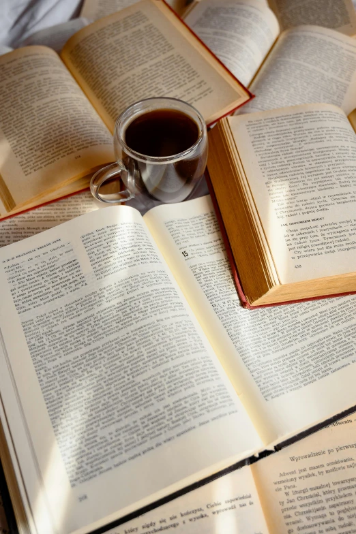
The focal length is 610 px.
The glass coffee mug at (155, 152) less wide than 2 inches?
No.
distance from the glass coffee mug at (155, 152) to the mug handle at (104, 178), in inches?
2.1 inches.
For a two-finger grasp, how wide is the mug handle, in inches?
1.4 inches.
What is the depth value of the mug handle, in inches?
21.7 inches.
